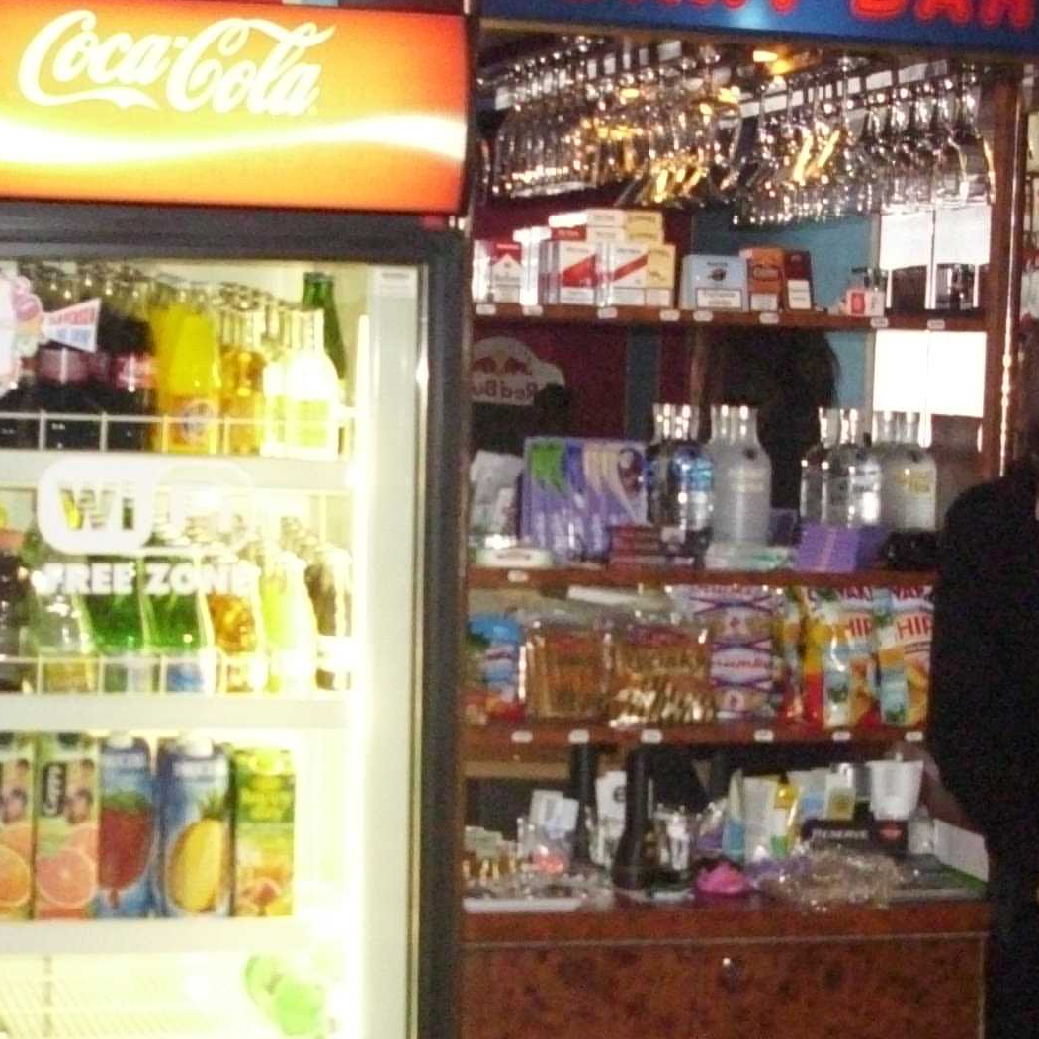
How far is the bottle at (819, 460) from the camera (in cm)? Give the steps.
Opposite edges: (820, 410), (821, 523)
Real size ≈ 17.2 cm
Size in the image = sqrt((821 - 820)^2 + (523 - 410)^2) = 113 px
Focal length ≈ 2720 px
Distance from the camera = focal length * real size / size in the image = 2720 * 17.2 / 113 = 414.0 cm
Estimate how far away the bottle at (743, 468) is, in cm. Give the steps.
Opposite edges: (735, 405), (743, 548)
Real size ≈ 21.2 cm
Size in the image = sqrt((743 - 735)^2 + (548 - 405)^2) = 143 px
Distance from the camera = focal length * real size / size in the image = 2720 * 21.2 / 143 = 403.2 cm
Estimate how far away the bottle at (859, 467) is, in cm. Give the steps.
Opposite edges: (856, 410), (856, 526)
Real size ≈ 16.4 cm
Size in the image = 526 - 410 = 116 px
Distance from the camera = focal length * real size / size in the image = 2720 * 16.4 / 116 = 384.6 cm
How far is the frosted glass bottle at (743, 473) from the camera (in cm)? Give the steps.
Opposite edges: (737, 405), (740, 552)
Real size ≈ 21.7 cm
Size in the image = sqrt((740 - 737)^2 + (552 - 405)^2) = 147 px
Distance from the camera = focal length * real size / size in the image = 2720 * 21.7 / 147 = 401.5 cm
